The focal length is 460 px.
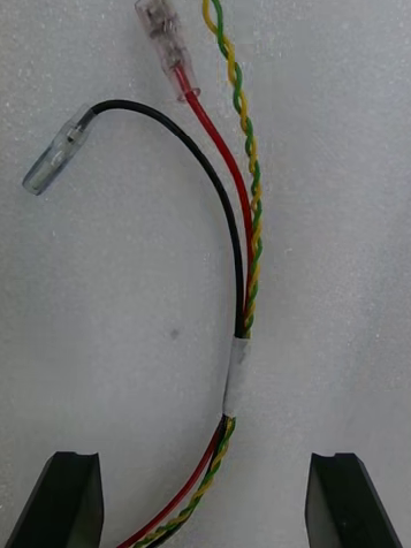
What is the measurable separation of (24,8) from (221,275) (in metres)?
0.075

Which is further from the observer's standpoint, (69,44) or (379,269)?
(379,269)

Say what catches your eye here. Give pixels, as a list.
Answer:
- cable (237, 257)

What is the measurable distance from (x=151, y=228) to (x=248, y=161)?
0.029 meters

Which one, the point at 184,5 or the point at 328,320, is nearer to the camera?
the point at 184,5

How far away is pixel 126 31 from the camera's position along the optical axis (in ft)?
0.310

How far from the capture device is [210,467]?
132 mm

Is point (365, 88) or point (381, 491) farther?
point (381, 491)

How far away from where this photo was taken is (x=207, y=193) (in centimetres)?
11.0

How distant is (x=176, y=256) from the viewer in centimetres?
11.4

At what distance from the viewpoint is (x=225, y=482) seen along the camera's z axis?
14.4cm

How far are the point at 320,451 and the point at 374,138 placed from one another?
9.7 centimetres

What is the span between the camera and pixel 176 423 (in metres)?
0.132

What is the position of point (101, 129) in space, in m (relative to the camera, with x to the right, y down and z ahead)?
(-0.023, -0.033, 0.101)

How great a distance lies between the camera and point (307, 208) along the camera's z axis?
0.117 metres

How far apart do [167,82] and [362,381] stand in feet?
0.336

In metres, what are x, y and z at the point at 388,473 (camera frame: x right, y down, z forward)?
(0.062, 0.067, 0.156)

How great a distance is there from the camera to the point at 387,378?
0.141m
